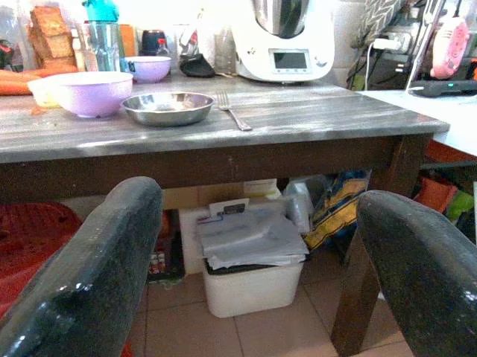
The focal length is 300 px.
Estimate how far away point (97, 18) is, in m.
0.63
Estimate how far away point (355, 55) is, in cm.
106.5
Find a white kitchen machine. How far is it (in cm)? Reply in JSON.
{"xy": [282, 45], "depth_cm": 79.6}
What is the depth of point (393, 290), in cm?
8.1
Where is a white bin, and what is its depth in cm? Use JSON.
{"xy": [252, 291], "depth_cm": 89.7}
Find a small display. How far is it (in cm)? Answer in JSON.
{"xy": [291, 60], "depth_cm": 78.7}
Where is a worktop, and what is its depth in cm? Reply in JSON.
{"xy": [313, 111], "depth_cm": 56.1}
